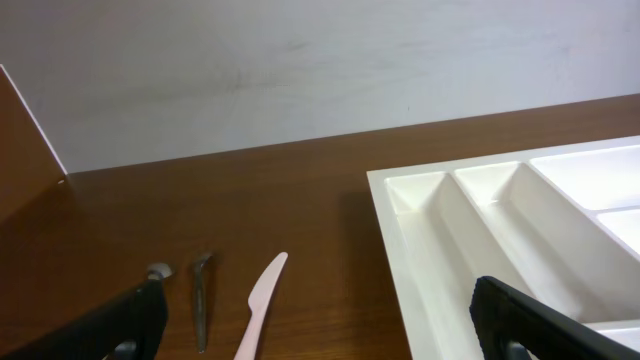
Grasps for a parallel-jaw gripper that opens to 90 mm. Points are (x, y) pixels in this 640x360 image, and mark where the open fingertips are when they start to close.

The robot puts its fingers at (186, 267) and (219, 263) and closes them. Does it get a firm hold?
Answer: Yes

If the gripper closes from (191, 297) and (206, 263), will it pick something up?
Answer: No

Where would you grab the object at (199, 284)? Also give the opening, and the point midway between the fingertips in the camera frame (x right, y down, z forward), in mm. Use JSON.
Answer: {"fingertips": [[183, 278], [215, 272]], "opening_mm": 35, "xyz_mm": [-129, 101, 346]}

